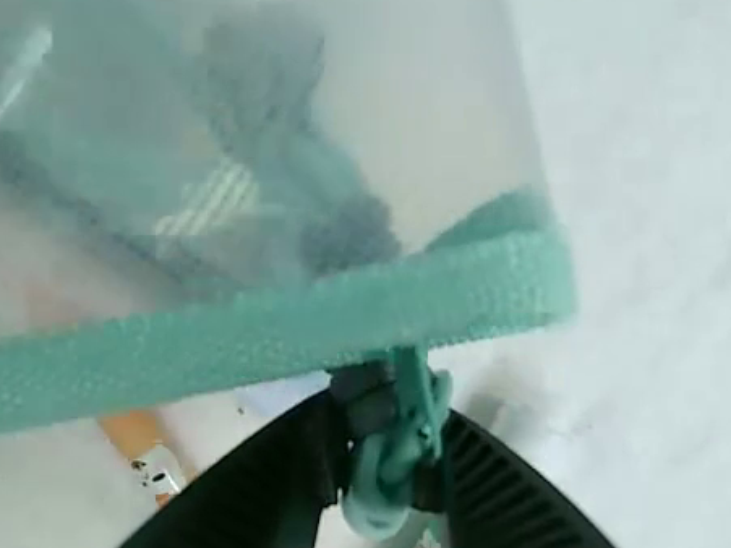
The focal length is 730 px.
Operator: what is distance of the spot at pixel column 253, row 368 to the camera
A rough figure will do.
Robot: around 0.09 metres
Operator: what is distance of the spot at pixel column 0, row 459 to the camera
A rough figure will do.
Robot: around 0.17 metres
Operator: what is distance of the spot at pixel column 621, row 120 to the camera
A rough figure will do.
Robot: around 0.17 metres
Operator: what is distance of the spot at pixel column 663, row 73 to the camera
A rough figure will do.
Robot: around 0.16 metres
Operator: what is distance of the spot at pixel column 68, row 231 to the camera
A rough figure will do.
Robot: around 0.16 metres
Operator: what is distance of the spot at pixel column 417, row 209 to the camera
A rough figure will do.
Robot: around 0.16 metres
